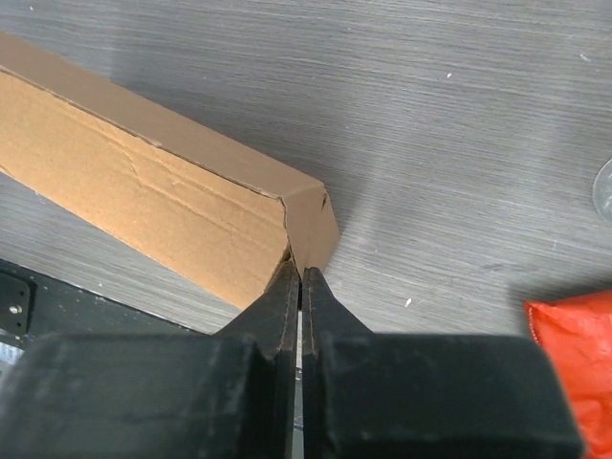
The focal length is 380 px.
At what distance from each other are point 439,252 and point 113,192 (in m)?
0.252

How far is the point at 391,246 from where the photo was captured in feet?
1.081

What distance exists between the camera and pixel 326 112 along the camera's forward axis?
329 millimetres

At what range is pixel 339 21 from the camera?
1.042 feet

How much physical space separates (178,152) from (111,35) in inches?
11.68

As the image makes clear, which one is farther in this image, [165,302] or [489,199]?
[165,302]

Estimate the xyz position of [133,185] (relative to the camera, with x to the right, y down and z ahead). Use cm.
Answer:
(-8.4, -2.1, 18.0)

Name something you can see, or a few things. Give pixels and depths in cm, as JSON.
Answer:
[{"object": "box", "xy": [163, 191], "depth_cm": 17.5}]

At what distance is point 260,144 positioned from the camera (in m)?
0.349

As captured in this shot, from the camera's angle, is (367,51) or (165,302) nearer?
(367,51)

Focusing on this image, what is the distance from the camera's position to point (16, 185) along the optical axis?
42.7cm

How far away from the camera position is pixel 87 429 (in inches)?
1.17

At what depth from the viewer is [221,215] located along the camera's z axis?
0.547 ft

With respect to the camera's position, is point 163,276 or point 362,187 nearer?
point 362,187

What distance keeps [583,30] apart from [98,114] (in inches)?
13.13

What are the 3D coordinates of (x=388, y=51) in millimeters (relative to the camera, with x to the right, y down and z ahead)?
(68, -149, 311)

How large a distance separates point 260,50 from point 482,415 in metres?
0.359

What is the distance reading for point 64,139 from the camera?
0.621 feet
